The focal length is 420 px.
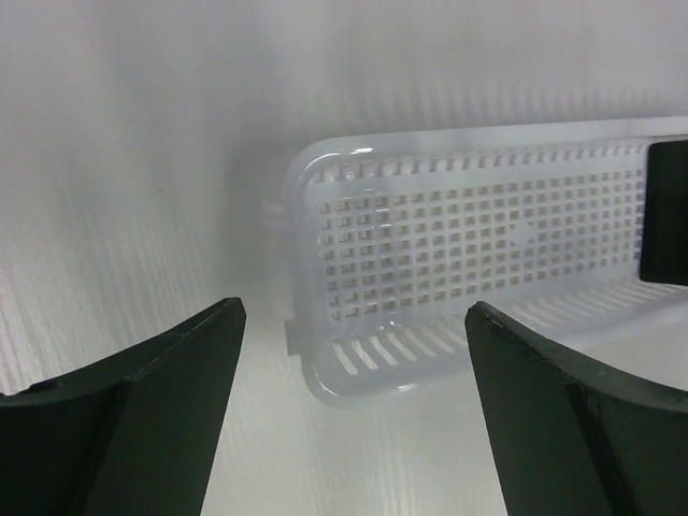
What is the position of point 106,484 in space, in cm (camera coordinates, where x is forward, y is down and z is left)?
(7.1, 3.9, 4.2)

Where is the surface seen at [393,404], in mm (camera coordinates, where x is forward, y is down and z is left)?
(222, 77, -24)

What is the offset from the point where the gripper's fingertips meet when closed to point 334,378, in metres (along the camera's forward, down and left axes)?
(0.031, 0.032, 0.007)

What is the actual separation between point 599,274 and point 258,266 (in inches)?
8.05

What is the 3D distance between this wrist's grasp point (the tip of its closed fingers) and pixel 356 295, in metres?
0.055

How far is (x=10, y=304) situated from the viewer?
16.0 centimetres

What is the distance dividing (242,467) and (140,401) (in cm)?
14.1

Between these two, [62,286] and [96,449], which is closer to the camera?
[96,449]

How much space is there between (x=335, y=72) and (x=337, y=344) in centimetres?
12.6

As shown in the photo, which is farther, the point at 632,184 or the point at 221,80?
the point at 632,184

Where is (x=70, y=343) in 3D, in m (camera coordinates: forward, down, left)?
(0.168, 0.034, 0.113)

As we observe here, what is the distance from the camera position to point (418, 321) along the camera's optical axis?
0.218 meters

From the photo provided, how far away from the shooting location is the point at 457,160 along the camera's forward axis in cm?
21.1

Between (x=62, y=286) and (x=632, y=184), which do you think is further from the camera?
(x=632, y=184)

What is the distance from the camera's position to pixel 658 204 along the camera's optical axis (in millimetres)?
251

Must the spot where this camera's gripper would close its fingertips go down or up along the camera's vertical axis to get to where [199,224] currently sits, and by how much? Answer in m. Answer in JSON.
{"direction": "up", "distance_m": 0.034}

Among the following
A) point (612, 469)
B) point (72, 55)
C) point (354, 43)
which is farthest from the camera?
point (354, 43)

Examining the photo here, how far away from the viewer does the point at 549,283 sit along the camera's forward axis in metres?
0.242

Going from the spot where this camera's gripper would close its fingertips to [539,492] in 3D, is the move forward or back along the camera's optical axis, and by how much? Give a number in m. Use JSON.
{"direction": "back", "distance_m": 0.060}

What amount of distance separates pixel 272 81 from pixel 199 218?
0.067 meters

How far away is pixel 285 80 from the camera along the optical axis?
0.181 meters

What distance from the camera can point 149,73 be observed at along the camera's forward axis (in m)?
0.164

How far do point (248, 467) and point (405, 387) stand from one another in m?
0.088

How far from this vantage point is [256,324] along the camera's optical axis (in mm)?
192

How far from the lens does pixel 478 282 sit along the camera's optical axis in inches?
8.89

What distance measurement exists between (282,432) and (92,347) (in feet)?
0.306

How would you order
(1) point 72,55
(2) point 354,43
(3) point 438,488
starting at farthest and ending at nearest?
(3) point 438,488 > (2) point 354,43 > (1) point 72,55
